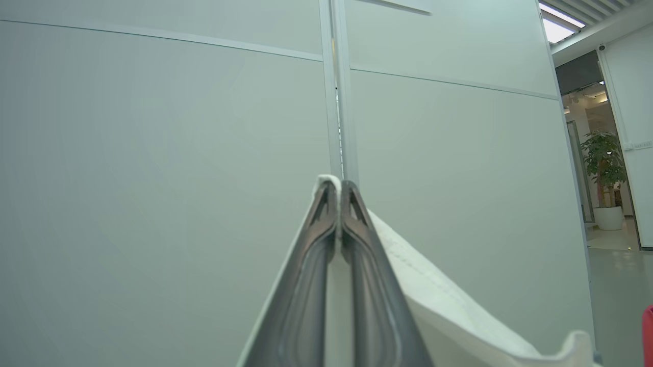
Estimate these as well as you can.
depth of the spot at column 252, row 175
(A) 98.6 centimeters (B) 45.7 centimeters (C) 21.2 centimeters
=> (B) 45.7 centimeters
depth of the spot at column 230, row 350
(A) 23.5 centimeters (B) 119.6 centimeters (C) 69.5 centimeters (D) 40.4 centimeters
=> (D) 40.4 centimeters
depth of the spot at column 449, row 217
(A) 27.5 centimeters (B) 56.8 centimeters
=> (B) 56.8 centimeters
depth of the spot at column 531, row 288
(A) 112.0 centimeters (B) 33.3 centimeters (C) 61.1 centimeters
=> (C) 61.1 centimeters
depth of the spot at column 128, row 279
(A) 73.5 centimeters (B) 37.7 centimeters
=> (B) 37.7 centimeters
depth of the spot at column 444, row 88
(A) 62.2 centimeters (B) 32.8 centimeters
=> (A) 62.2 centimeters
